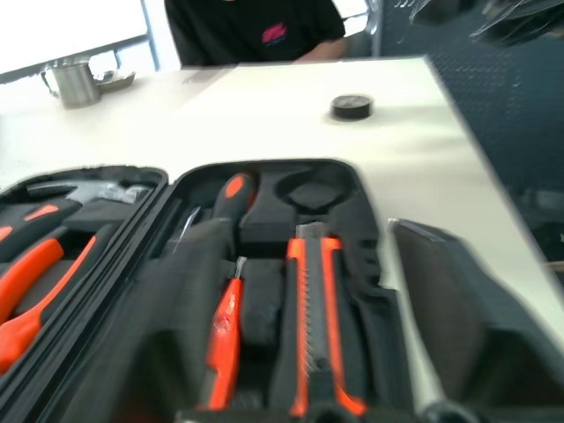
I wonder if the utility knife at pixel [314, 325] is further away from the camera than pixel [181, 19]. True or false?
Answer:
false
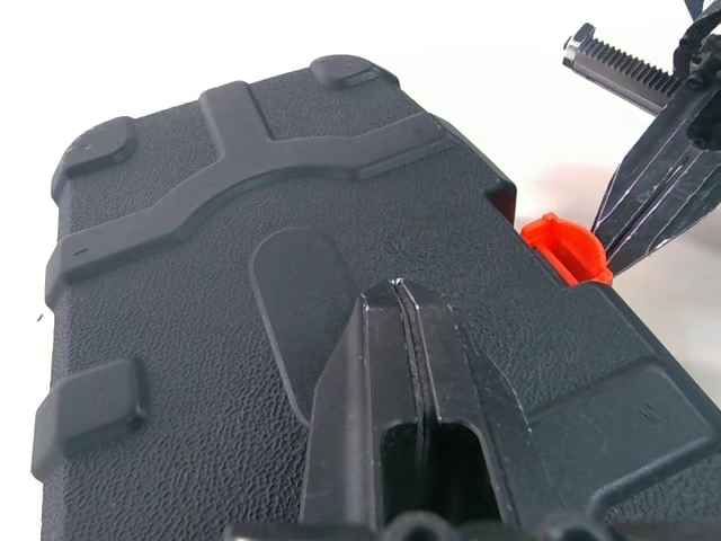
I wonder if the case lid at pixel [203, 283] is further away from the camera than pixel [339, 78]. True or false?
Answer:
false
